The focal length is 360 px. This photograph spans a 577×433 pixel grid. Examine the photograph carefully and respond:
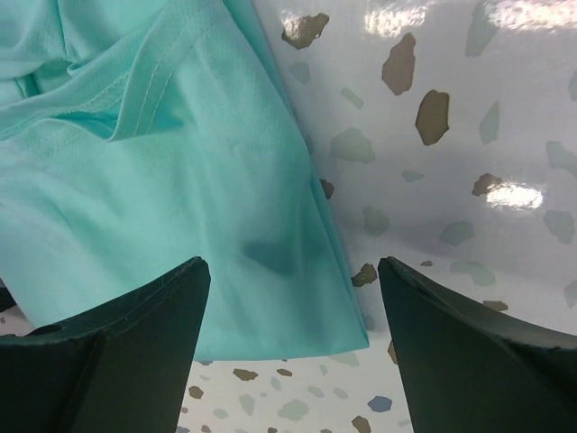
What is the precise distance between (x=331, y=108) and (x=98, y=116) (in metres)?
0.105

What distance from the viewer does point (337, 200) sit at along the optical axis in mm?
164

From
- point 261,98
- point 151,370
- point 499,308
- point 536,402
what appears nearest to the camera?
point 536,402

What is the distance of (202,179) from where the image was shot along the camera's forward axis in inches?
6.51

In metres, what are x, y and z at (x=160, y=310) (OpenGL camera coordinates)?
(-0.037, -0.024, -0.097)

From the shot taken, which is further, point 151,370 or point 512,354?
point 151,370

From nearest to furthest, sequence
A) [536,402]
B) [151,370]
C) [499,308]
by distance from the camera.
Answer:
[536,402], [151,370], [499,308]

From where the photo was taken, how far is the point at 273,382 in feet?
0.759

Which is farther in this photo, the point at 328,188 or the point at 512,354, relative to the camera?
the point at 328,188

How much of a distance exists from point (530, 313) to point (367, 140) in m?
0.105

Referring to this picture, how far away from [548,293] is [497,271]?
0.074 feet

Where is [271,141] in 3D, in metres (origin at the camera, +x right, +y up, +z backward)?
(-0.010, 0.032, -0.142)

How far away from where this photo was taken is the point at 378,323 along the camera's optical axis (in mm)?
184

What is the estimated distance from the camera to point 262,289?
17.2 centimetres

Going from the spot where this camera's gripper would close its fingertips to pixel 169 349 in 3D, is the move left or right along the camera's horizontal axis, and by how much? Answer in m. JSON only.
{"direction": "left", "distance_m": 0.036}

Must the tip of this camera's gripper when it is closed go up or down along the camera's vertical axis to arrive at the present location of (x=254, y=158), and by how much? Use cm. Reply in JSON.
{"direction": "up", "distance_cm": 4.4}

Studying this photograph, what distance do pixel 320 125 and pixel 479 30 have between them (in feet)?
0.216

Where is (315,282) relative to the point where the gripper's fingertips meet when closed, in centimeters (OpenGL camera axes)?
(1.1, -1.1, -2.0)

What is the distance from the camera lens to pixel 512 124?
128 millimetres

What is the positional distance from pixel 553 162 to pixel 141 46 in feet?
0.529

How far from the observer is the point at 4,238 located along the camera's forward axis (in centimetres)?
23.7

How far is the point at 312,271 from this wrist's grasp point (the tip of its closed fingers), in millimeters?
21

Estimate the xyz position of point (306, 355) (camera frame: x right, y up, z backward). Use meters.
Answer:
(0.006, -0.069, -0.183)

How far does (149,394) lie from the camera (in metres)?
0.090

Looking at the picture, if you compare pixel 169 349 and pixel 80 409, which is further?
pixel 169 349

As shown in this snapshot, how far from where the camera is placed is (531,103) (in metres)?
0.123

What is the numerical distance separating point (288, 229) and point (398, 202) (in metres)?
0.050
